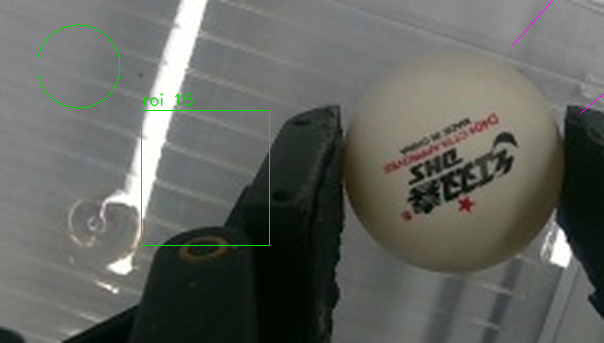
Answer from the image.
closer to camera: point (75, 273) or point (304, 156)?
point (304, 156)
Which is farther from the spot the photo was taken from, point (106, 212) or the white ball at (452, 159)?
point (106, 212)
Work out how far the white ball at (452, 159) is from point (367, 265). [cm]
9.5cm
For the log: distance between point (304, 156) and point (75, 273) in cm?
12.0cm
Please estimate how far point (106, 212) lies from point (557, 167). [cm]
13.2cm
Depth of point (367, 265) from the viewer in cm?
16.4cm
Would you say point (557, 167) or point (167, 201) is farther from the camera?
point (167, 201)
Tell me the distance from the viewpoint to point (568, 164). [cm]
8.4cm
